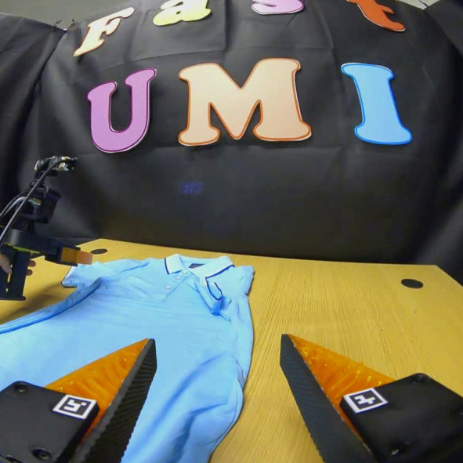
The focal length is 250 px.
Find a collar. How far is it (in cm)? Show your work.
Pixel: (175, 263)
Edges: (164, 265), (228, 267)
Size in the image = sqrt((228 - 164)**2 + (267 - 265)**2) = 64 px
Physical size ~ 15.5 cm
Distance from the camera = focal length * physical size / size in the image = 250 * 15.5 / 64 = 60.5 cm
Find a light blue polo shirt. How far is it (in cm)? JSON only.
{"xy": [172, 298], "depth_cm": 43.9}
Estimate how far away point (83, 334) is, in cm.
30.7
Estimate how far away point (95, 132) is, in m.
0.734
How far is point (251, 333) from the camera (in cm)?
32.6
